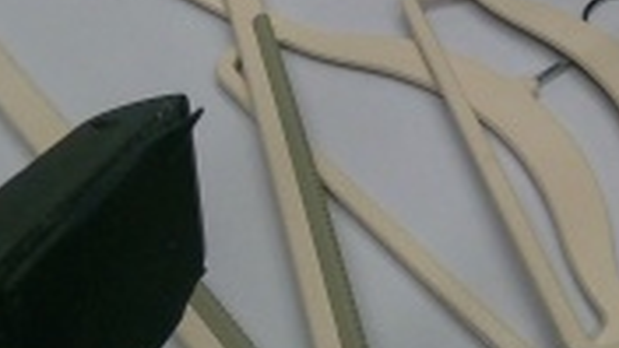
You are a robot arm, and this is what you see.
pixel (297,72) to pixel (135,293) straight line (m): 0.179
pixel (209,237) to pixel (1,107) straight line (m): 0.085
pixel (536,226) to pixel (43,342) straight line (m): 0.164
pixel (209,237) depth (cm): 22.1
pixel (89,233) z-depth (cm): 7.7
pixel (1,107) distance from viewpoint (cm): 25.6
